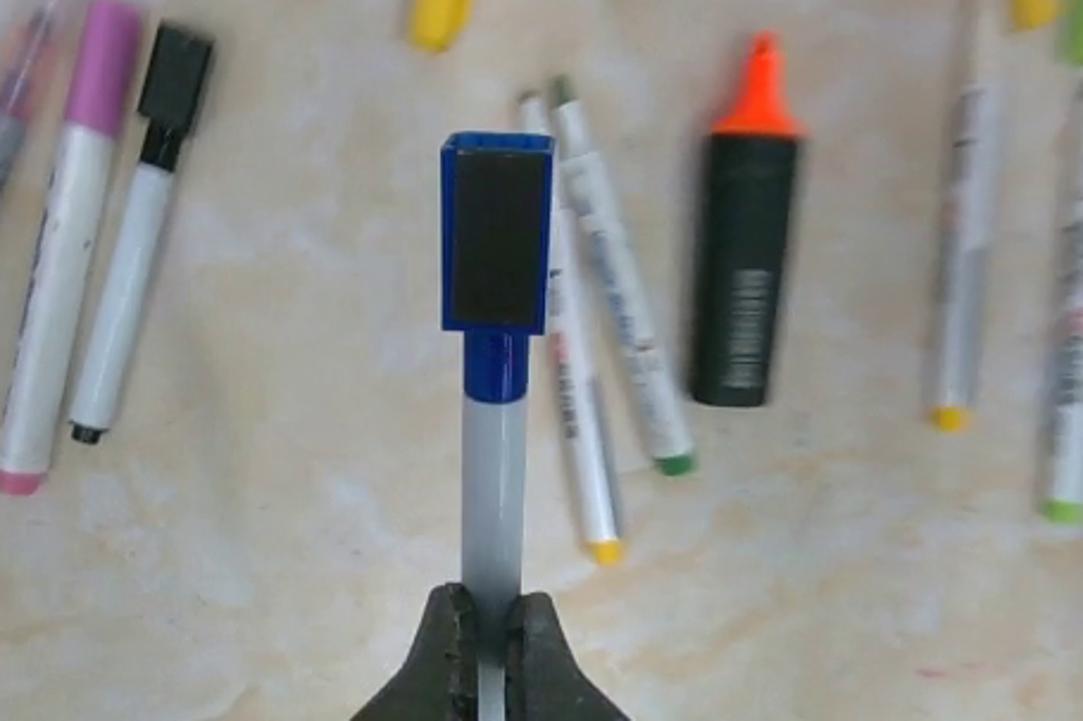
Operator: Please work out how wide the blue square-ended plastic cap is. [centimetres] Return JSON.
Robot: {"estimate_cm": 1.3}
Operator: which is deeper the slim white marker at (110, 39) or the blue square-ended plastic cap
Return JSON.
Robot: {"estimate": "slim white marker"}
